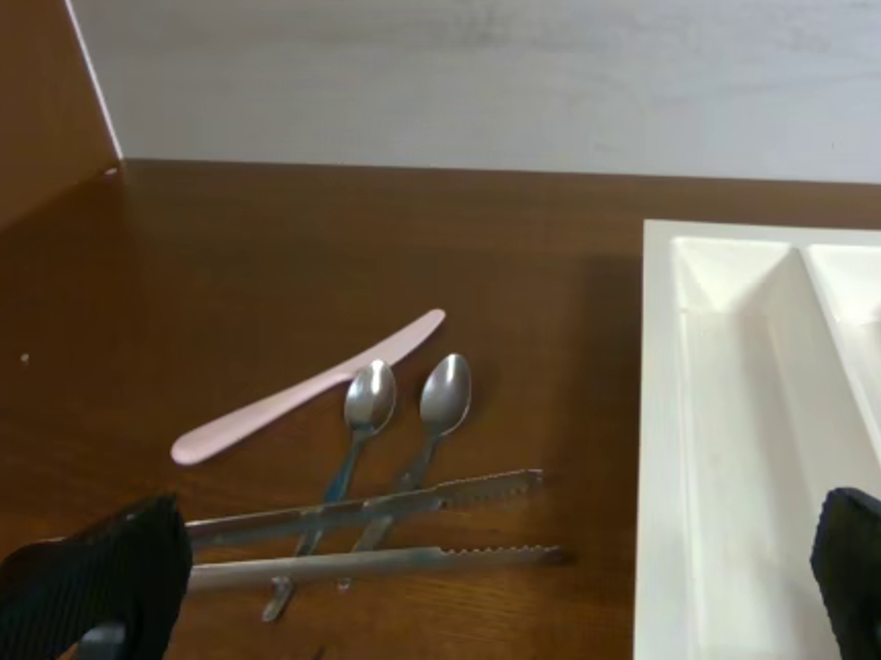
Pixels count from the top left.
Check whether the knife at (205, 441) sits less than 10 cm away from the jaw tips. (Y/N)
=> N
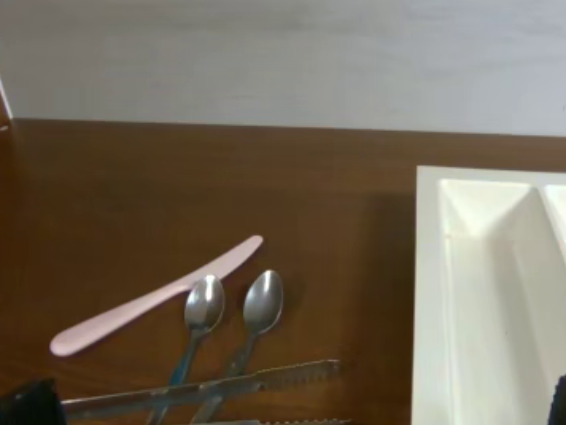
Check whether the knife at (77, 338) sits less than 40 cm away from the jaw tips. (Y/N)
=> Y
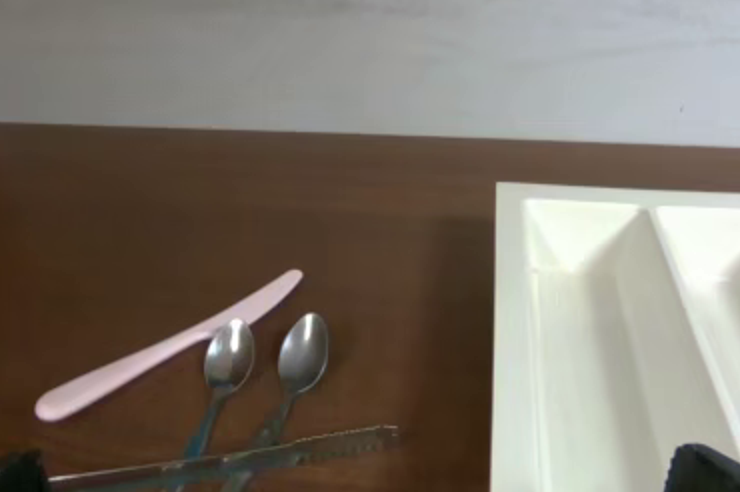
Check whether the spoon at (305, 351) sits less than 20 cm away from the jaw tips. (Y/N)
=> N
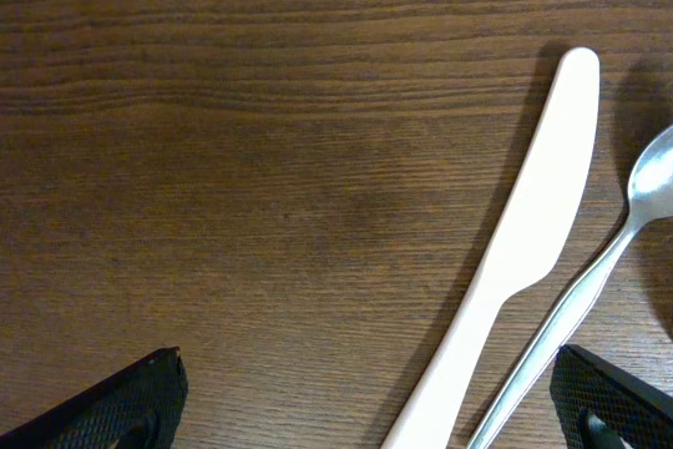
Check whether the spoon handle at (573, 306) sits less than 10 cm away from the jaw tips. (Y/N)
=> Y
